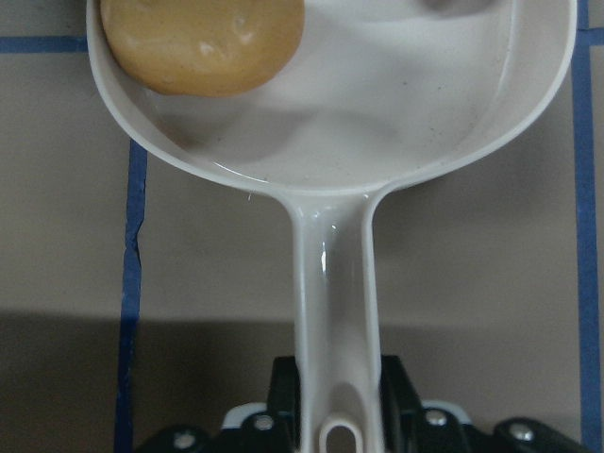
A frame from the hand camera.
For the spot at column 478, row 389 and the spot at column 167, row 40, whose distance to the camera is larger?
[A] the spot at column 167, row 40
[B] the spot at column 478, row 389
B
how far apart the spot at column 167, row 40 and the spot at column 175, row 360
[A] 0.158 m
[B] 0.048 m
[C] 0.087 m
A
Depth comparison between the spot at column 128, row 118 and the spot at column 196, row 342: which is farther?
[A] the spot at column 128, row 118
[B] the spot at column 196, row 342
B
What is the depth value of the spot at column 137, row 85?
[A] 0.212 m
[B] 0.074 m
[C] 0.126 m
A
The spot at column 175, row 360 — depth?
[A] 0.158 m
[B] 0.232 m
B
